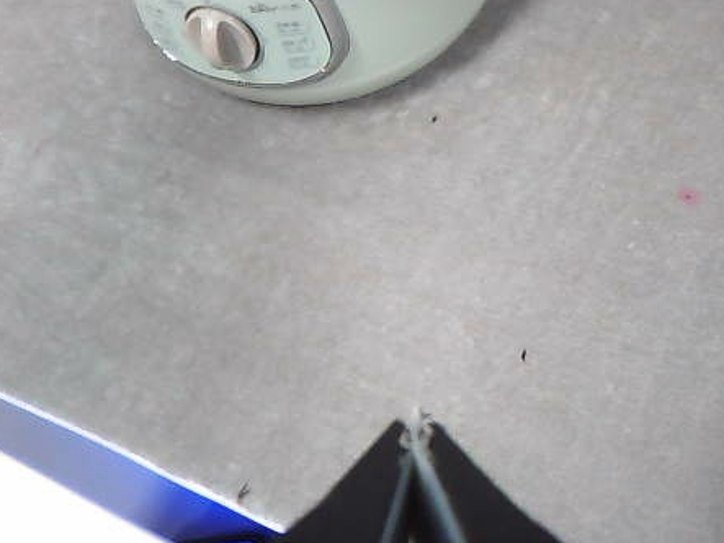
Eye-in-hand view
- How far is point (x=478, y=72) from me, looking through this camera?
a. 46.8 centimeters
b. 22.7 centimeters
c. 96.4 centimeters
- a
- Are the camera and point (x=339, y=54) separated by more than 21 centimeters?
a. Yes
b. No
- a
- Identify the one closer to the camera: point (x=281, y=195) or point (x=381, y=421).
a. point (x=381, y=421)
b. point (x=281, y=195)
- a
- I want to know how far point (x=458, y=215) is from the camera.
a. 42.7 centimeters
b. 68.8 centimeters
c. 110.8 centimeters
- a
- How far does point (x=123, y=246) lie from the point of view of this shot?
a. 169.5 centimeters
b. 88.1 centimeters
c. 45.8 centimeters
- c
